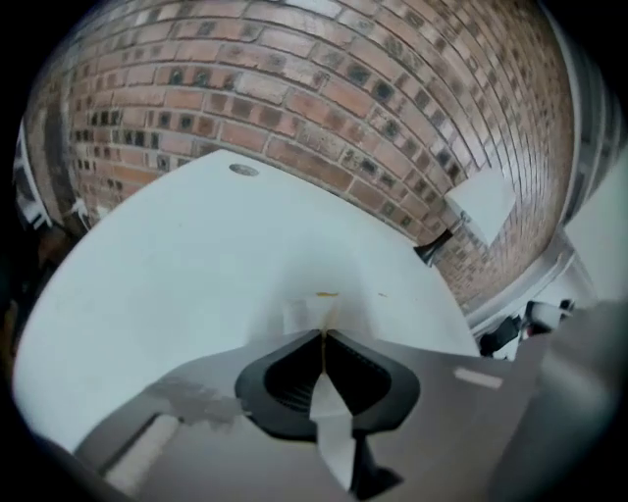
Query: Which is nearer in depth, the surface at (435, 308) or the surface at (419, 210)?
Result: The surface at (435, 308), it seems.
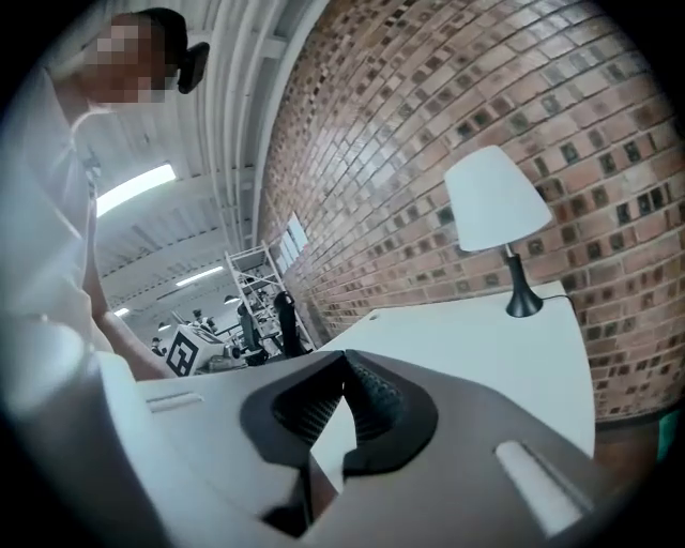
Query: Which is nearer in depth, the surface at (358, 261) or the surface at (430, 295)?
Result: The surface at (430, 295), it seems.
